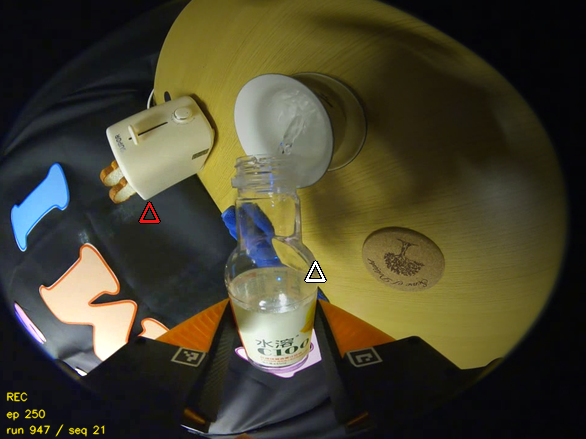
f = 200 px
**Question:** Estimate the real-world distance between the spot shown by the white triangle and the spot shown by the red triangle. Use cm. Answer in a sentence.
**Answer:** A string stretched from the spot shown by the white triangle to the spot shown by the red triangle would measure 43.7 centimeters.

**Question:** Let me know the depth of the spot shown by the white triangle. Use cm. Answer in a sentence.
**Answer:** By my estimate, the spot shown by the white triangle is 10.9 centimeters from the camera.

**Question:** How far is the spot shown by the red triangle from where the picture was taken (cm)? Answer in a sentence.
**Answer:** The depth of the spot shown by the red triangle is 36.9 centimeters.

